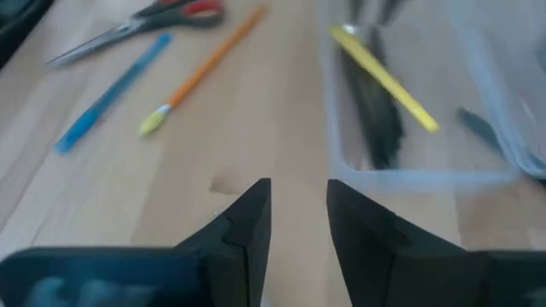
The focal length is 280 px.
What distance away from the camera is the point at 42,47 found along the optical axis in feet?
0.925

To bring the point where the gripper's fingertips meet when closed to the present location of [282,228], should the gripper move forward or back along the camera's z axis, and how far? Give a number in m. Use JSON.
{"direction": "forward", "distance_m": 0.090}

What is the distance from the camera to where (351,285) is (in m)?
0.084

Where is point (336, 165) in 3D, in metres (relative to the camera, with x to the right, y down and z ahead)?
(0.051, 0.008, 0.223)

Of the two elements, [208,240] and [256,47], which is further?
[256,47]

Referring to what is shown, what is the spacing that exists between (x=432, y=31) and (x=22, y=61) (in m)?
0.426

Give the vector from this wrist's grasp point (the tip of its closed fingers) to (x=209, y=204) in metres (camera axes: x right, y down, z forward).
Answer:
(-0.058, 0.019, 0.098)

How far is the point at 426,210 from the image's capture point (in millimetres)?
206

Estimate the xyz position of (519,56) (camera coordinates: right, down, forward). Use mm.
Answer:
(254, -101, 282)

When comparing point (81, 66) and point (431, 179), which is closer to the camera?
point (431, 179)

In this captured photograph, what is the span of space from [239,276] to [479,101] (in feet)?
0.946

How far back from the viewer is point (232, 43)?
0.924ft

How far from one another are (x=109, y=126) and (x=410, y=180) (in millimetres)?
256

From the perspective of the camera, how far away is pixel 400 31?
298 mm

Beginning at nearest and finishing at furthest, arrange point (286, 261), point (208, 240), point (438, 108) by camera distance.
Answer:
point (208, 240), point (286, 261), point (438, 108)

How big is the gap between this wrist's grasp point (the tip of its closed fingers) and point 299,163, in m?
0.116

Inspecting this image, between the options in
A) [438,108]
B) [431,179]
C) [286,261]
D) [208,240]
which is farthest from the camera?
[438,108]

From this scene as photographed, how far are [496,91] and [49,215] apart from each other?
0.397 meters

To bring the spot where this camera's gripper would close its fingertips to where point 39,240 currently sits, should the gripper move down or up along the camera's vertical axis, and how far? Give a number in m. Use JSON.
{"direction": "down", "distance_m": 0.042}

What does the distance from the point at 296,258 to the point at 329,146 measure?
95mm

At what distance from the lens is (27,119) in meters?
0.240

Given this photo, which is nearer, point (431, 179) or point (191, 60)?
point (431, 179)

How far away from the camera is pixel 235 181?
0.708 ft

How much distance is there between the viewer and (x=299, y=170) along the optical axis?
0.724 ft

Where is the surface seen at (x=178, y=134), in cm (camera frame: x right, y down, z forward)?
(-8.1, -1.7, 23.5)

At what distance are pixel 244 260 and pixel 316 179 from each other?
6.21 inches

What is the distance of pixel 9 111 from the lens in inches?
9.59
